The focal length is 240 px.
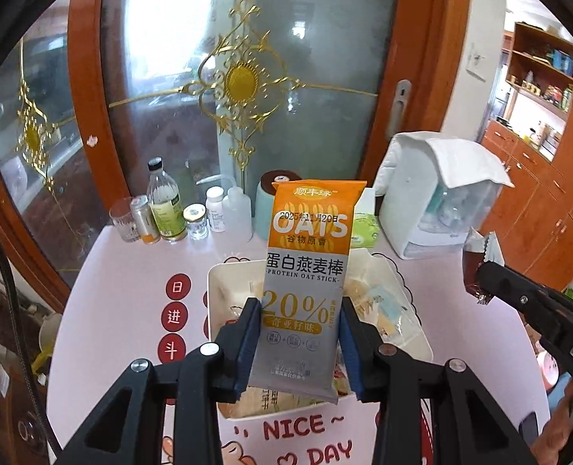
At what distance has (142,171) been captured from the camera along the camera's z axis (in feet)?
1.58

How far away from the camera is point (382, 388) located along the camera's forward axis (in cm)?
5.9

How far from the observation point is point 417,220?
0.43 metres

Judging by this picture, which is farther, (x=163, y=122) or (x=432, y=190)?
(x=163, y=122)

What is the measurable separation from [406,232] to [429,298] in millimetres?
158

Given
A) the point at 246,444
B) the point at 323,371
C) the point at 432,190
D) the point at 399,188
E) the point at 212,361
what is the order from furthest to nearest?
the point at 399,188 → the point at 432,190 → the point at 246,444 → the point at 323,371 → the point at 212,361

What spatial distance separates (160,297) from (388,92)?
2.084 feet

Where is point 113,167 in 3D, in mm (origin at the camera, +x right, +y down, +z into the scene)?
(-403, -157, 437)

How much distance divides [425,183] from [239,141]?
1.268 ft

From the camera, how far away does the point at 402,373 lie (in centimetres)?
5.9

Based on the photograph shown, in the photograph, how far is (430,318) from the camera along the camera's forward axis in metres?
0.41

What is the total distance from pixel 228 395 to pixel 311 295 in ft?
0.19

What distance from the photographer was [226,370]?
0.07 meters

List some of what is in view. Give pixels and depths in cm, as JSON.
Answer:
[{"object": "oat stick wrapper", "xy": [306, 287], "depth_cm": 10.5}, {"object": "snack box", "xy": [369, 269], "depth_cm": 45.0}]

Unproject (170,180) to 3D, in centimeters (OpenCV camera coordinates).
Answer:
(-24.1, -11.0, 44.8)

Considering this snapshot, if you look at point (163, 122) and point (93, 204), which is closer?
point (163, 122)

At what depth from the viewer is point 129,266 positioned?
1.487 ft

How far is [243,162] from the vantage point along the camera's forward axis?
520 mm
